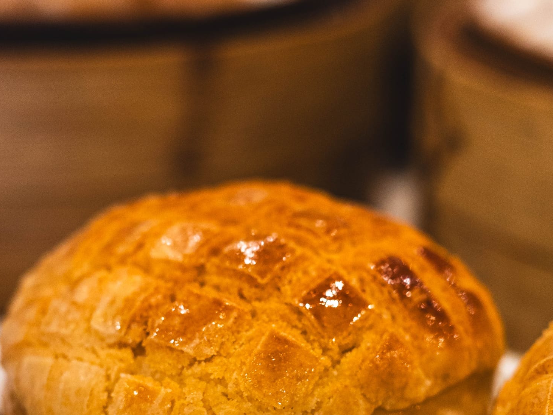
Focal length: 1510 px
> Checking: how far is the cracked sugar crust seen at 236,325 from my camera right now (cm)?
That's 21.4 centimeters.
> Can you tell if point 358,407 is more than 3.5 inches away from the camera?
yes
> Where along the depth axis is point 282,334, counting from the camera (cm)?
Close to 21.2 centimeters.
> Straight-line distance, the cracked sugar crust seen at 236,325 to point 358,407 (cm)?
Approximately 2.1 centimeters.
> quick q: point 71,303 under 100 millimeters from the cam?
no
